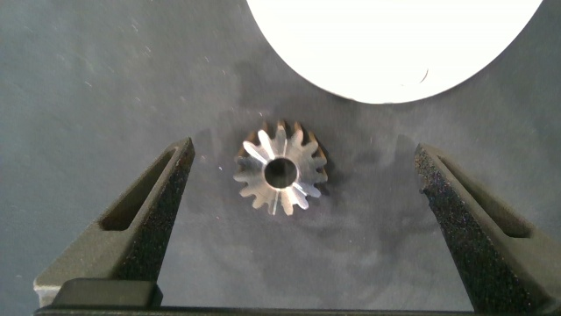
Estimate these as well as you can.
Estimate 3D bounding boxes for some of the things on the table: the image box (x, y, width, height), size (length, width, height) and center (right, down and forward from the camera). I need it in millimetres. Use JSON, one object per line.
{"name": "silver metal gear", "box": [234, 121, 94, 94], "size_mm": [40, 40, 26], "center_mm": [0, 2, 139]}

